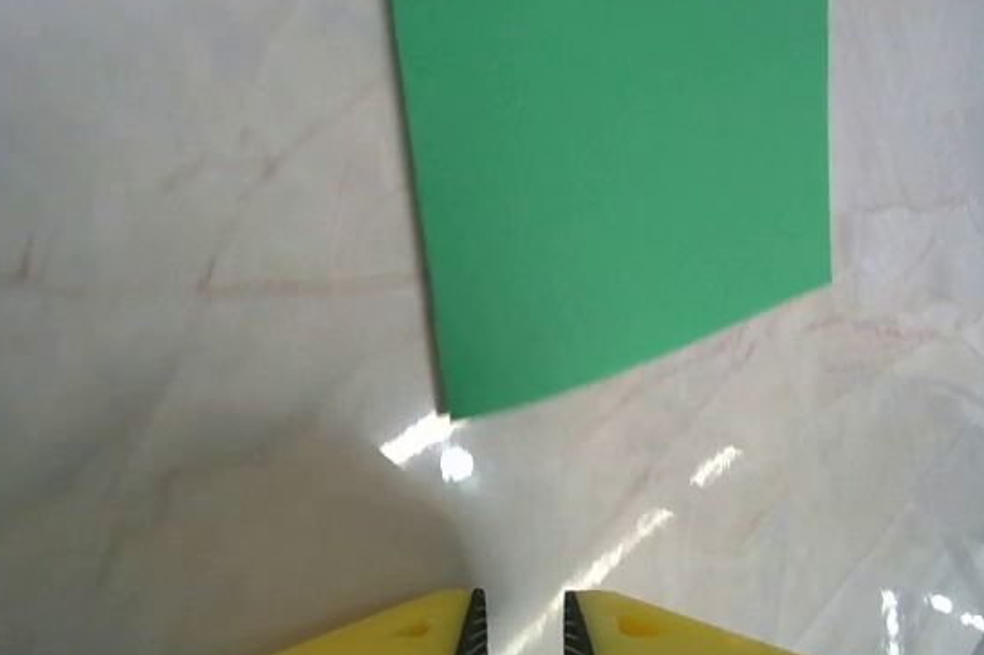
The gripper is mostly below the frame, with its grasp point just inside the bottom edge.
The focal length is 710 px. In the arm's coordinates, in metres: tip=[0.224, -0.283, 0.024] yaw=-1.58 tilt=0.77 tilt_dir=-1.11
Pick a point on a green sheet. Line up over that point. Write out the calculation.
Green sheet: pixel (614, 80)
Going straight down, the gripper lands at: (492, 607)
Offset right in the image ≈ 0.020 m
Offset up in the image ≈ 0.072 m
Image right, in the arm's axes = (cos(yaw), sin(yaw)) = (cos(-1.58), sin(-1.58)) = (-0.009, -1.000)
Image up, in the arm's axes = (-sin(yaw), cos(yaw)) = (1.000, -0.009)
Move = offset right × image right + offset up × image up = 0.020 × (-0.009, -1.000) + 0.072 × (1.000, -0.009) = (0.072, -0.021) m
Goal = tip + move = (0.224, -0.283) + (0.072, -0.021) = (0.296, -0.304) m
Distance to move = √(0.072² + (-0.021)²) = 0.075 m
Lined up already (within 0.02 m)? 0.075 ≥ 0.02, so no
